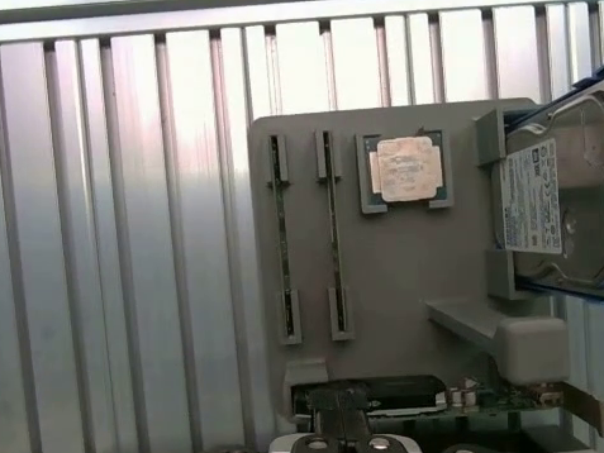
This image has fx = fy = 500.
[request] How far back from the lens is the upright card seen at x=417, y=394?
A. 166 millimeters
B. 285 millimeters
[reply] B. 285 millimeters
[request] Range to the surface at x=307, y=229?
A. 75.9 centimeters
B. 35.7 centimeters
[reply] B. 35.7 centimeters
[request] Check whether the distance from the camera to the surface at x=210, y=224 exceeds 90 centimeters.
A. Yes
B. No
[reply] B. No
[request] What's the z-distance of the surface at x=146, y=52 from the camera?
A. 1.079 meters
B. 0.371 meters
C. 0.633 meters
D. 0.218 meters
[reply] B. 0.371 meters
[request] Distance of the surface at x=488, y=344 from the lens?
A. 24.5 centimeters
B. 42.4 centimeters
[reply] A. 24.5 centimeters
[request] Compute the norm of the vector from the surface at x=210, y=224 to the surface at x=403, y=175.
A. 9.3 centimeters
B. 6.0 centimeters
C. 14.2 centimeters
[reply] C. 14.2 centimeters
